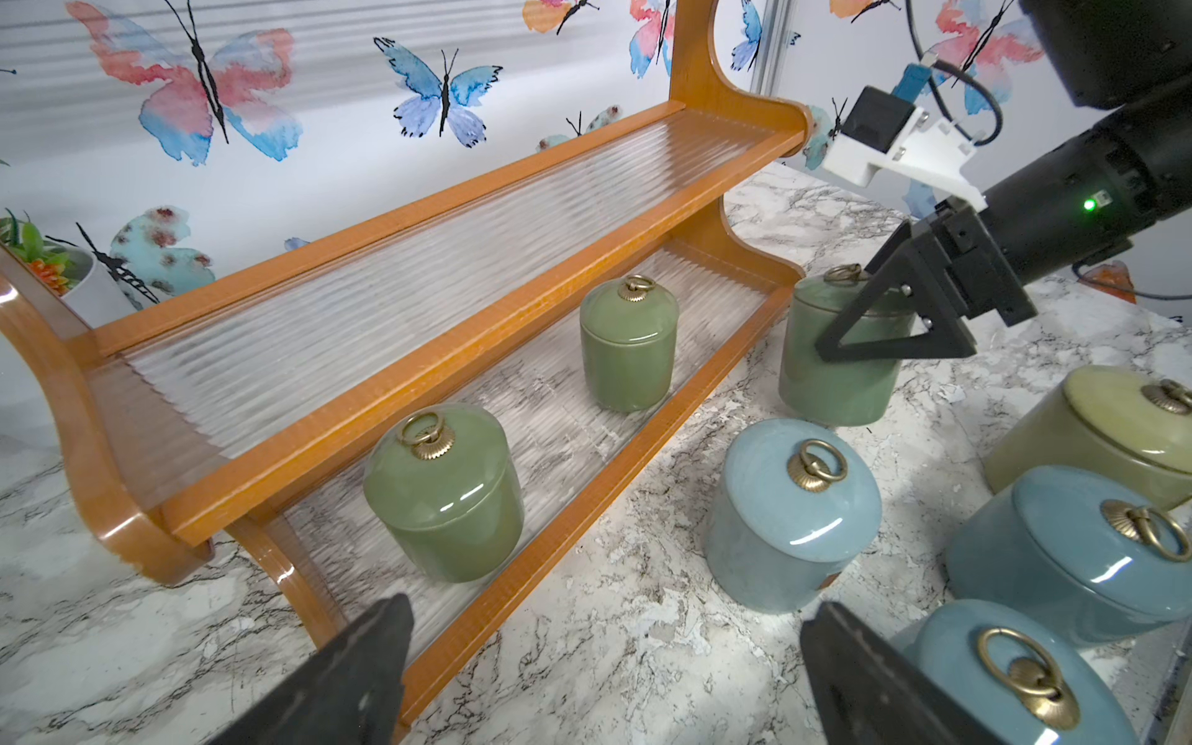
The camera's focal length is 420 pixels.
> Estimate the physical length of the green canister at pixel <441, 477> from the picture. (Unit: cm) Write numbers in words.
ten centimetres
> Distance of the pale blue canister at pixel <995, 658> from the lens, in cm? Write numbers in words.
seventeen centimetres
